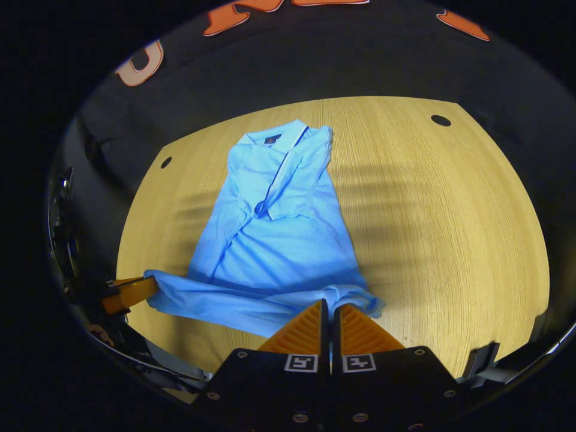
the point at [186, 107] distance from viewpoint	44.6 cm
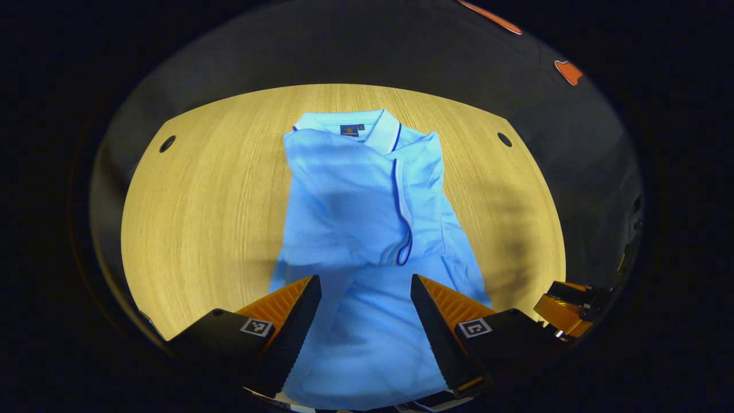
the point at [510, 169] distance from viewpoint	32.6 cm
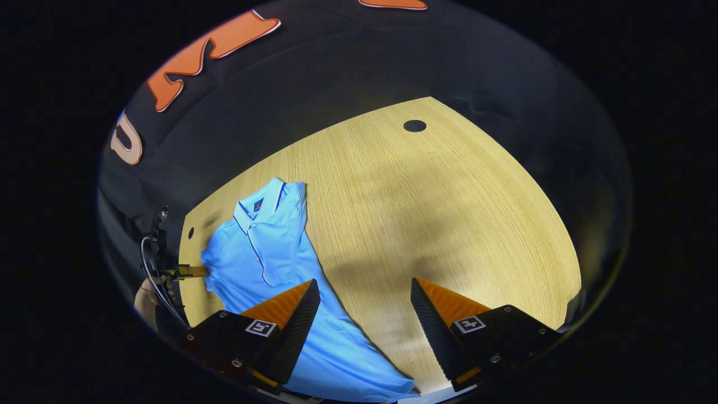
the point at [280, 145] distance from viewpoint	45.1 cm
